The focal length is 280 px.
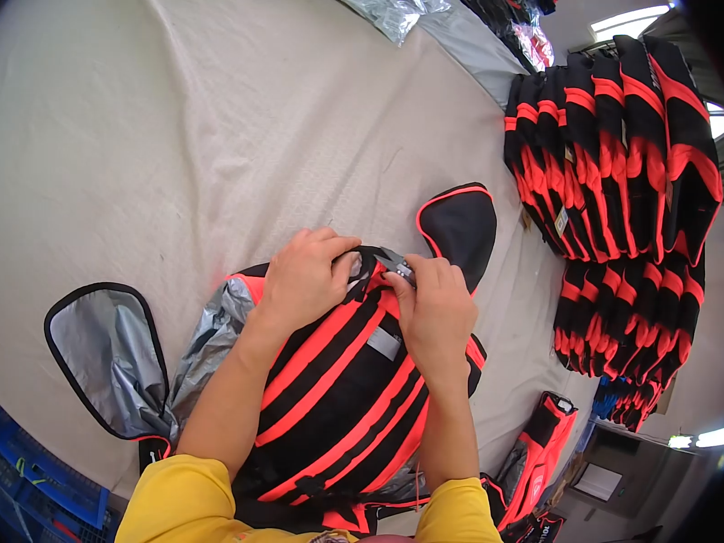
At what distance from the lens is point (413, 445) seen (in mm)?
409

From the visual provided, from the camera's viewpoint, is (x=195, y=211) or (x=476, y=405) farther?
(x=476, y=405)

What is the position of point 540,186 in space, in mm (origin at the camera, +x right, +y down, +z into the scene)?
(444, -205, 556)

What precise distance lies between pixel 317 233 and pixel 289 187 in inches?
3.69

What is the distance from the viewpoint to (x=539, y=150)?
0.529 m

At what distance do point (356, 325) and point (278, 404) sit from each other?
0.495 feet

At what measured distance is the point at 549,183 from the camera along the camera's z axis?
0.539m

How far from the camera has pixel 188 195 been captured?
0.306 meters

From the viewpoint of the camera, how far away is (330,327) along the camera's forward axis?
356 millimetres

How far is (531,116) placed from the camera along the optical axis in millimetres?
526

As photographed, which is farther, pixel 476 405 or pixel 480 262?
pixel 476 405

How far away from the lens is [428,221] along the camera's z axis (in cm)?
43.5

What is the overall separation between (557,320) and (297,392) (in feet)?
2.839

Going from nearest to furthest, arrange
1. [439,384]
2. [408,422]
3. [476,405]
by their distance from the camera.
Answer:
[439,384] < [408,422] < [476,405]

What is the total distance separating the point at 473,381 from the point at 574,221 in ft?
1.606

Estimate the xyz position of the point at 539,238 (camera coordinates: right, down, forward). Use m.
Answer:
(0.520, -0.094, 0.684)

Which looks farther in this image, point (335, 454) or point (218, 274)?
point (218, 274)

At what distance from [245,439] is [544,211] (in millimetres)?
806

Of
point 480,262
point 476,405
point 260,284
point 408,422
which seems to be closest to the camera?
point 260,284

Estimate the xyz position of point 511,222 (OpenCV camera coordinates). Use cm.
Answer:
(36.4, -11.6, 59.6)

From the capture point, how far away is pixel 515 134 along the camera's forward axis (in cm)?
57.1

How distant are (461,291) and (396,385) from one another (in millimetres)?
166

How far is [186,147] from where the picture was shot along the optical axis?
0.960ft
